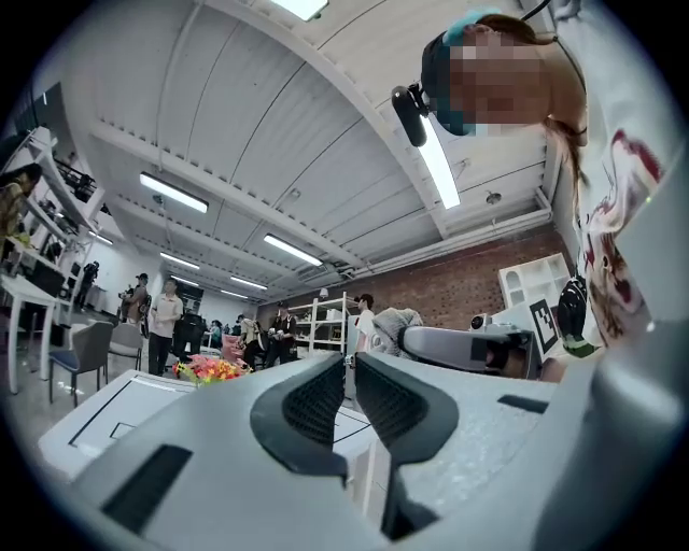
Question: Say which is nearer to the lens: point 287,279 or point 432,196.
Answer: Closer: point 432,196

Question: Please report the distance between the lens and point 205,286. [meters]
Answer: Roughly 4.63 m from the viewpoint.

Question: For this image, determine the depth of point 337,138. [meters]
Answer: Maybe 1.46 m.

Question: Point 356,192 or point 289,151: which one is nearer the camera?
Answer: Point 289,151 is nearer the lens.

